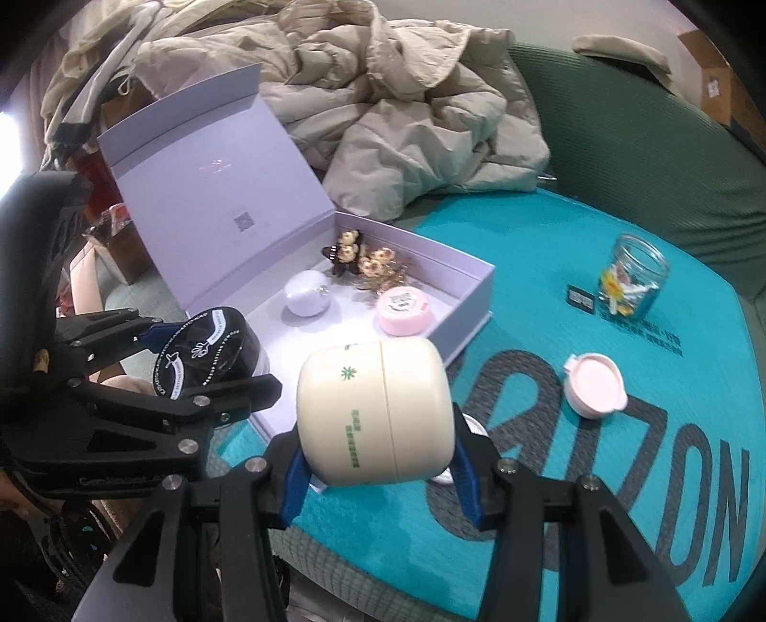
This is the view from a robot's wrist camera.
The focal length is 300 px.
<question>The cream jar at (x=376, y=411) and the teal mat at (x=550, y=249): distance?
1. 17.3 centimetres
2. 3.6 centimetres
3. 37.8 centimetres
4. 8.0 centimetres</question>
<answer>3</answer>
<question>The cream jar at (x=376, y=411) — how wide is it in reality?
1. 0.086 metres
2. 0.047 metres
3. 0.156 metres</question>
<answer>2</answer>
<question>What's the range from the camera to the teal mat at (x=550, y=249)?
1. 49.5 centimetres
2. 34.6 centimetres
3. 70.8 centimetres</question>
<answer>2</answer>
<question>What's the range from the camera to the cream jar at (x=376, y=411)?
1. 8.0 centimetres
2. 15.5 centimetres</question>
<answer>1</answer>
